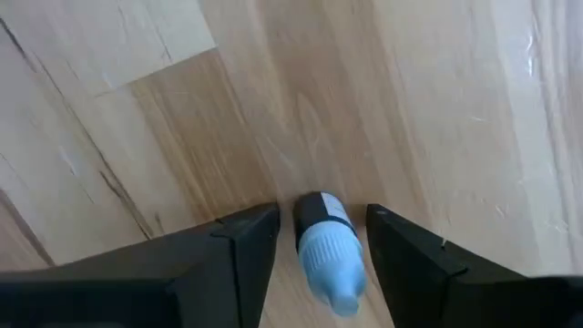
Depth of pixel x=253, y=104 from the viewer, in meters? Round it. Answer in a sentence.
The z-distance from the camera to pixel x=253, y=104 is 0.09 m.

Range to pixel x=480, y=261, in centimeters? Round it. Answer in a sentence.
Pixel x=480, y=261 sits 6 cm from the camera.

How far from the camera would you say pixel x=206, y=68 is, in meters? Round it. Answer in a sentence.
Pixel x=206, y=68 sits 0.08 m from the camera.

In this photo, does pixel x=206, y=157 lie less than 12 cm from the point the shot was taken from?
yes

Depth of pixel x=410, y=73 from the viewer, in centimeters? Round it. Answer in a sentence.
The z-distance from the camera to pixel x=410, y=73 is 9 cm.

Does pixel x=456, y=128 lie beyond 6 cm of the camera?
yes

